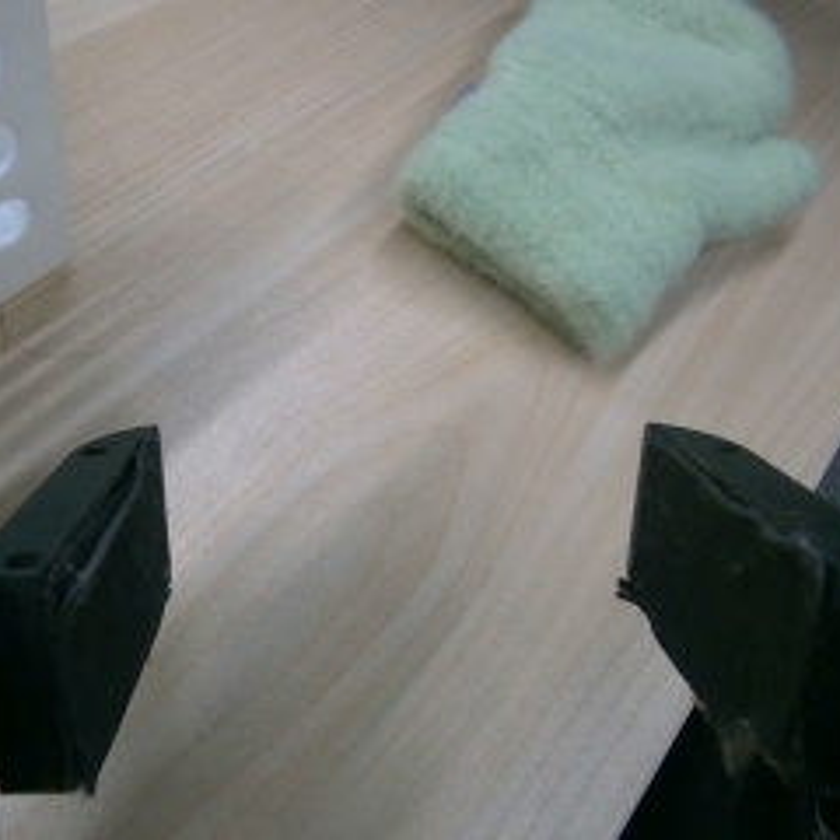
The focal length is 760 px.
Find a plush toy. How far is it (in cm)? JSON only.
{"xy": [607, 159], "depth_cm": 15.5}
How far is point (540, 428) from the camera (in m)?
0.150
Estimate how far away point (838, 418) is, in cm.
16.7
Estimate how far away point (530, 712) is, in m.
0.123
